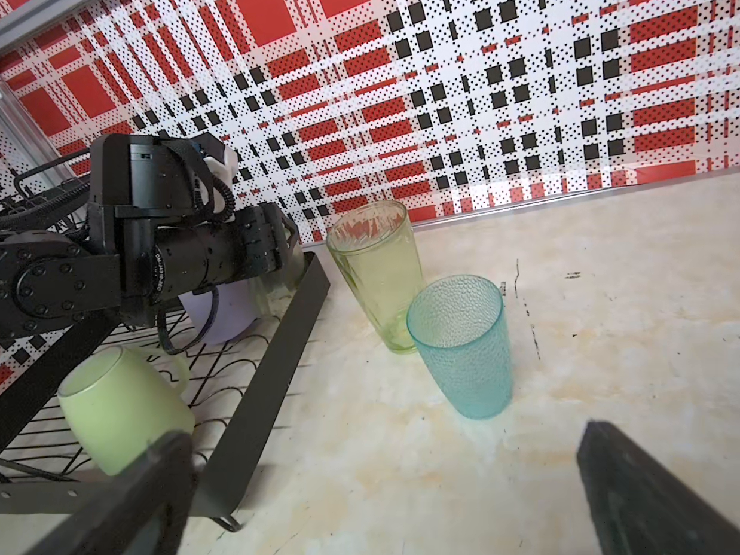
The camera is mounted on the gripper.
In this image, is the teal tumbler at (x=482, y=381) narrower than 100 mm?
Yes.
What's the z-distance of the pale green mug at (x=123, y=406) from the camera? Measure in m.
0.358 m.
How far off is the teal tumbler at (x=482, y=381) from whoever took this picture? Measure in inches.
12.4 in.
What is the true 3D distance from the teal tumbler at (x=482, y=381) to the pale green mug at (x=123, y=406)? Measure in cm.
31.5 cm.
